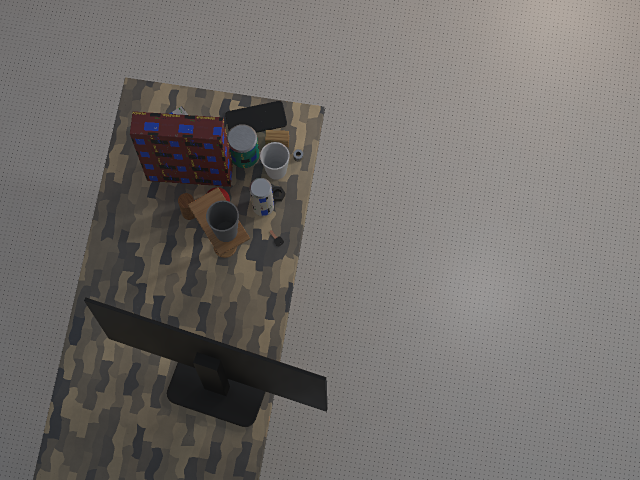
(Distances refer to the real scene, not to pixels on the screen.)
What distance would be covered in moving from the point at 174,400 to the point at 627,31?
190.4 cm

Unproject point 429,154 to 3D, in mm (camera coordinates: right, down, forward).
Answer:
(325, -254, 4041)

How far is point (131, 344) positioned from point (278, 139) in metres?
0.63

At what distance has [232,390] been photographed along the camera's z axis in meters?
3.19

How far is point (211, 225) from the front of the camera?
10.021 feet

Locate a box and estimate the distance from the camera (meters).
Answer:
(182, 148), 3.139 meters

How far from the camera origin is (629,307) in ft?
12.75

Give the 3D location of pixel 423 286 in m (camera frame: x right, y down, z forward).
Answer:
(0.298, 0.134, 3.914)

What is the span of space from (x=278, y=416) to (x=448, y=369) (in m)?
0.50

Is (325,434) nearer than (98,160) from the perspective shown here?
Yes

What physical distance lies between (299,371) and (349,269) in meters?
1.17

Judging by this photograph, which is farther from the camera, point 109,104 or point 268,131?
point 109,104

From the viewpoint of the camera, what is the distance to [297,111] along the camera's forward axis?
3420mm

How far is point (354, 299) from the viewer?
3904 mm

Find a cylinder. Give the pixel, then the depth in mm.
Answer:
(185, 207), 3250 mm

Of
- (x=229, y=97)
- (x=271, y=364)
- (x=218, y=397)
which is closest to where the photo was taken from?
(x=271, y=364)

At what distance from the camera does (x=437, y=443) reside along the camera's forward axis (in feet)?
12.37

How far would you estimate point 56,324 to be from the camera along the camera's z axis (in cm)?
389.1

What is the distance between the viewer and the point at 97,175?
4.03 metres
